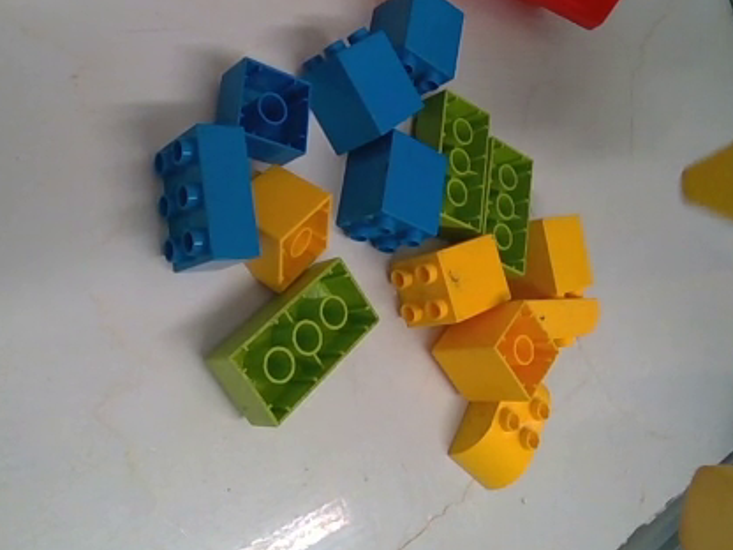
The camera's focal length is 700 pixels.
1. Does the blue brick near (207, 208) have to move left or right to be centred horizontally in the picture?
right
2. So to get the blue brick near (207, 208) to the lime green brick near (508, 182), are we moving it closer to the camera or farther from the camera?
farther
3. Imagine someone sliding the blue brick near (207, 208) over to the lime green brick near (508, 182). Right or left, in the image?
right
